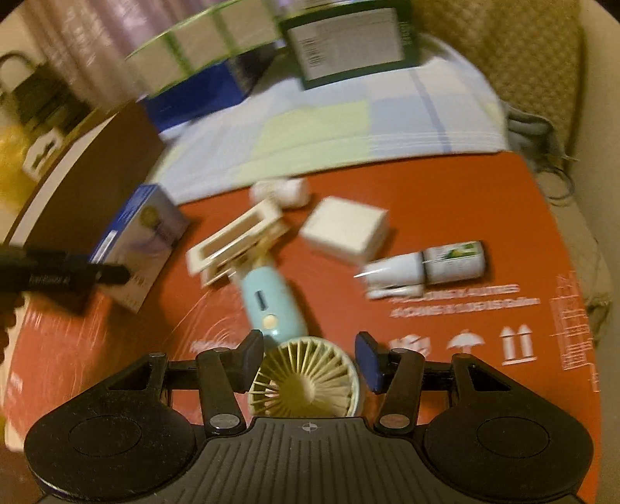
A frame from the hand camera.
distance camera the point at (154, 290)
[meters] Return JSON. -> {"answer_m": 0.28}
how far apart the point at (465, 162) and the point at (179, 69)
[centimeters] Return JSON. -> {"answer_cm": 47}
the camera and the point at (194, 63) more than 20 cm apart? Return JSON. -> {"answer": true}
